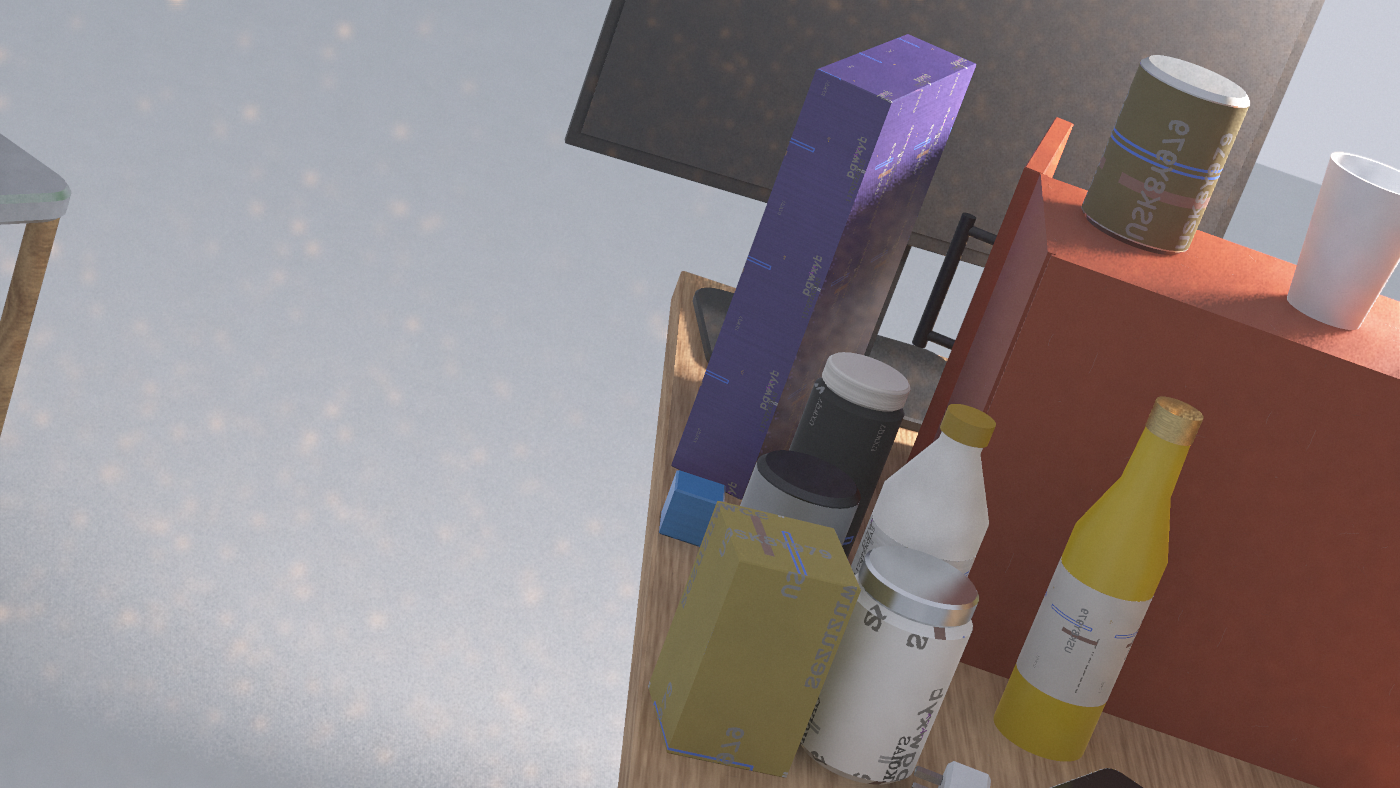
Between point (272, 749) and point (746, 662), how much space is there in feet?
4.24

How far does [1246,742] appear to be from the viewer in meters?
1.88

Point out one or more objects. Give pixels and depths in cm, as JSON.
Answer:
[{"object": "box", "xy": [752, 639], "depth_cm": 161.2}]

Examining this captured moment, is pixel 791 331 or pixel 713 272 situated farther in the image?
pixel 713 272

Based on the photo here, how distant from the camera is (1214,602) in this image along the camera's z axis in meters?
1.85

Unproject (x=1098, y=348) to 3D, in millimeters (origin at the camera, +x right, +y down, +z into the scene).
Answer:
(245, -28, 1796)

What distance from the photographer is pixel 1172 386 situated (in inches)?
70.90

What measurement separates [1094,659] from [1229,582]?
13.0cm

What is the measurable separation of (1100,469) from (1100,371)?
0.213 ft

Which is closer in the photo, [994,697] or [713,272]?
[994,697]

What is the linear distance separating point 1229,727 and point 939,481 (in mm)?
311

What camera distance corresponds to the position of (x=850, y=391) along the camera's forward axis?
6.038 ft

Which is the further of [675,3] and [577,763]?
[577,763]

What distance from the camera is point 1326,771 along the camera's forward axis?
188.2 centimetres

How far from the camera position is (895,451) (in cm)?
218.1

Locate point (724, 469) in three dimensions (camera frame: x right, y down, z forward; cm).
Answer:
(1.7, 5.2, 199.7)

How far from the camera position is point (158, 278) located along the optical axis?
12.414 ft

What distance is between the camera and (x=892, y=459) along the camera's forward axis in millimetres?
2164
